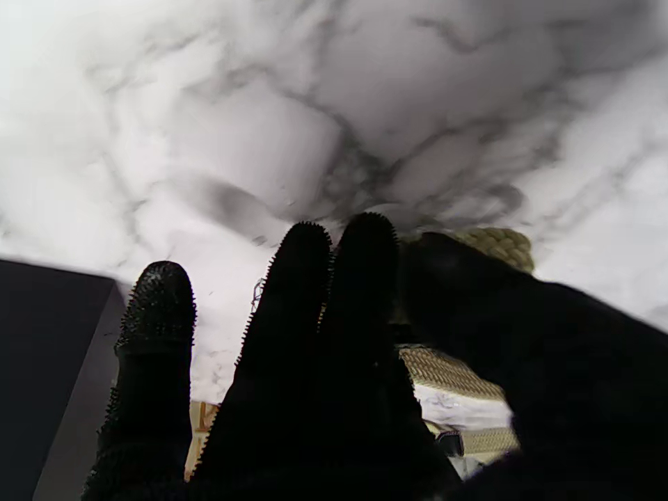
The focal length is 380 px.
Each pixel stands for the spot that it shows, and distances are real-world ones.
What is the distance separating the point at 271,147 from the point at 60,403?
0.16 m

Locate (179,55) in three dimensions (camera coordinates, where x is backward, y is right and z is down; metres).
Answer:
(-0.094, -0.039, -0.049)

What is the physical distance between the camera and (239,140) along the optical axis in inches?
4.61

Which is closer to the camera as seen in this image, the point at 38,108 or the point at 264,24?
the point at 264,24

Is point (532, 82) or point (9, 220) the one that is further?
point (9, 220)

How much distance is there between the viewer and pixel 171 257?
0.18 m

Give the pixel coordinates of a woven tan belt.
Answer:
[499,248]

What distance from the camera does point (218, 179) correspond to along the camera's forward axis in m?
0.13

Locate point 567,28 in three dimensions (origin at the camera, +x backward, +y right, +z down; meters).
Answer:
(-0.086, 0.051, -0.049)

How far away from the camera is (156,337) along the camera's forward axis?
102mm

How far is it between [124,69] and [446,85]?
84mm

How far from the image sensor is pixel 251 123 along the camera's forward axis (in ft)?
0.36

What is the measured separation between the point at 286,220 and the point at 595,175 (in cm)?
10.6

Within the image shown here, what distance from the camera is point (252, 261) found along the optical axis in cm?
18.0

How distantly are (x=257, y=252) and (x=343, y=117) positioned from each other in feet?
0.28

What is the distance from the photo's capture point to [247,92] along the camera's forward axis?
102 mm

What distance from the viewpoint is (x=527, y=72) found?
0.312ft

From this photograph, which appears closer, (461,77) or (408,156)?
(461,77)
